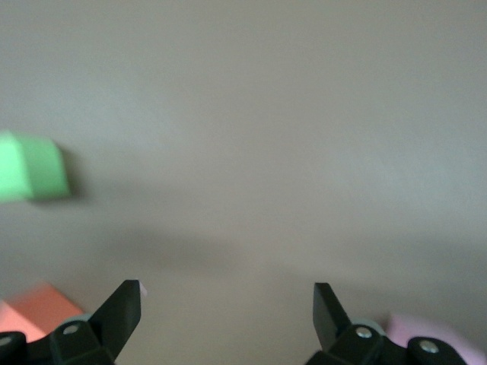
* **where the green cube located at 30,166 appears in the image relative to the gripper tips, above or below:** Above.
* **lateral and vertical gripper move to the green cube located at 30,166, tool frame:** Left by 216 millimetres; up by 69 millimetres.
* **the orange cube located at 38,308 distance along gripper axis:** 157 millimetres.
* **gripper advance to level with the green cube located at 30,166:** 149 millimetres.
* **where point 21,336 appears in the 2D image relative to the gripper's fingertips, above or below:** Below.
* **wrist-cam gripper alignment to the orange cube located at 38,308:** Left by 224 millimetres; down by 90 millimetres.
